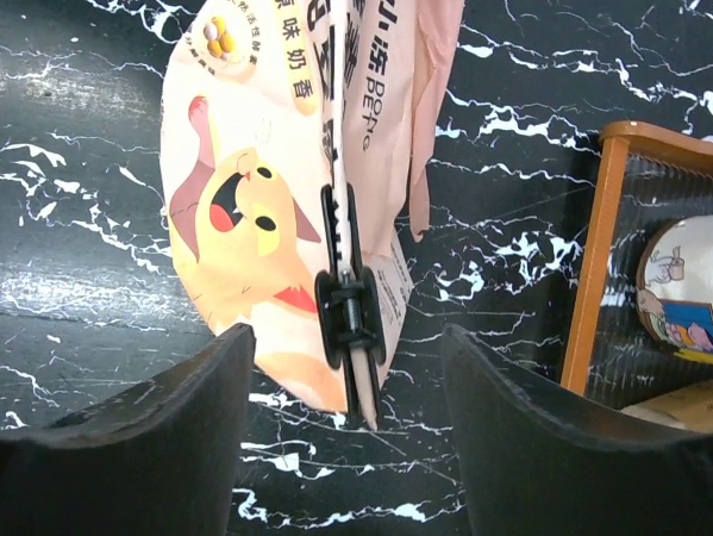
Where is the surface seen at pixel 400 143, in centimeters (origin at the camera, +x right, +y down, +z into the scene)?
(2.2, -6.3, 23.6)

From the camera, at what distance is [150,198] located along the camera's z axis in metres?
0.31

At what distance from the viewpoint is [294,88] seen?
202 millimetres

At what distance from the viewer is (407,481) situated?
0.37 m

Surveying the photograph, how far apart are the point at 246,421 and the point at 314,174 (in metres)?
0.20

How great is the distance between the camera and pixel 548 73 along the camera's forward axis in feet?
1.27

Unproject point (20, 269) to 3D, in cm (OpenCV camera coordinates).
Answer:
(-21.6, 0.1, 29.5)

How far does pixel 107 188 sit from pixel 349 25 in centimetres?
21.4

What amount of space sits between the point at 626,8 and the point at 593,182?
154mm

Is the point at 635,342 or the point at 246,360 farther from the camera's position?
the point at 635,342

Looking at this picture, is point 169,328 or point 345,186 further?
point 169,328

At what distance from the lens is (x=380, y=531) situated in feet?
1.19

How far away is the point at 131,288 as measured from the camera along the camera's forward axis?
0.31 m

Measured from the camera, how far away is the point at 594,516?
0.06 m

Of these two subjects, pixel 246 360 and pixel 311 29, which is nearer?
pixel 246 360

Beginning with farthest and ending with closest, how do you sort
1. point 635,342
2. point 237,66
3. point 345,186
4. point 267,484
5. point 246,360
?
1. point 635,342
2. point 267,484
3. point 237,66
4. point 345,186
5. point 246,360

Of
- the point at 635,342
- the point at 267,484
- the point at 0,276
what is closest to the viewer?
the point at 0,276

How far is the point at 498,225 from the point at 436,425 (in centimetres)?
16.9

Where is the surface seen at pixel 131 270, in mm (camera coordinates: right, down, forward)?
(-151, 2, 312)

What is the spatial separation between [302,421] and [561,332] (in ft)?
0.75

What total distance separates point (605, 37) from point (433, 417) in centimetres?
35.3

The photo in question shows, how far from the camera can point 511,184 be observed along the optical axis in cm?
38.1

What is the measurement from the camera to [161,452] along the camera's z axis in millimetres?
77
